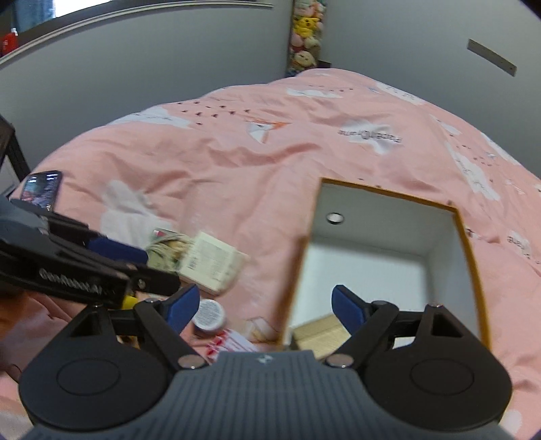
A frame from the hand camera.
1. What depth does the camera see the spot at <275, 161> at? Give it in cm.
Roughly 48.6cm.
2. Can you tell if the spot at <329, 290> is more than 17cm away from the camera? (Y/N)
Y.
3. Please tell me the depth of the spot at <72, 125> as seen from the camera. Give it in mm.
Roughly 933mm.
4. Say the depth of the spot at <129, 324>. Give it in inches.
Roughly 3.2in.
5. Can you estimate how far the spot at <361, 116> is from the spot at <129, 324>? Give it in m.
Roughly 0.715m.
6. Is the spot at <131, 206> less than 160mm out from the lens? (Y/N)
N.
